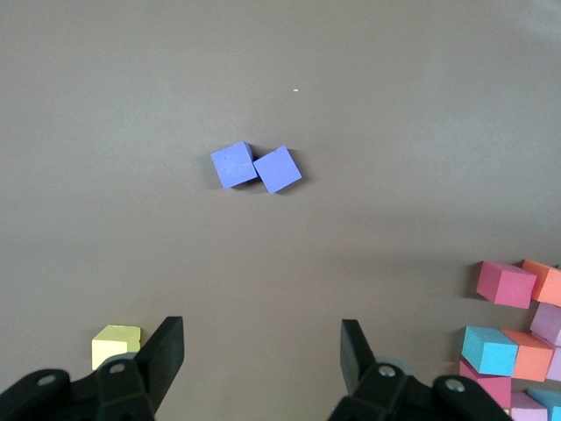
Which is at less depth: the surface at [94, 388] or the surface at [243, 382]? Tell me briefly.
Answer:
The surface at [94, 388] is closest.
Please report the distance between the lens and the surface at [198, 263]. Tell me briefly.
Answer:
I'd estimate 64cm.
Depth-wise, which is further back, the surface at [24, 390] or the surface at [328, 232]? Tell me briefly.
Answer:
The more distant is the surface at [328, 232].
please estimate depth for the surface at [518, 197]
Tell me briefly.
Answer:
Looks like 61cm.
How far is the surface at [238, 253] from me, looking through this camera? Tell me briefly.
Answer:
That's 63cm.
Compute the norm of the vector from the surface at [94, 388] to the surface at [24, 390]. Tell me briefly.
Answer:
Looks like 2cm.
